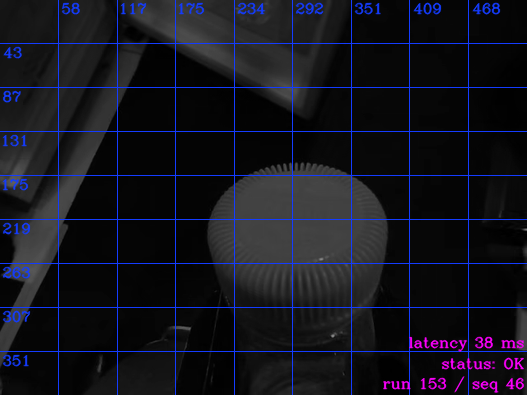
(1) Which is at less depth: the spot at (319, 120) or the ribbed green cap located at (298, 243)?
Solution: the ribbed green cap located at (298, 243)
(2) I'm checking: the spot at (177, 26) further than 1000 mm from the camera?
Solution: nope
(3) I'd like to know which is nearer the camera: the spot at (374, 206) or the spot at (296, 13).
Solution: the spot at (374, 206)
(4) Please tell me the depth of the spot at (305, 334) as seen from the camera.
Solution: 65 mm
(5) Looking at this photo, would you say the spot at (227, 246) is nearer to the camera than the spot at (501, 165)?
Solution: yep
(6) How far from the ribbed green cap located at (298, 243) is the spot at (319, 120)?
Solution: 636 mm
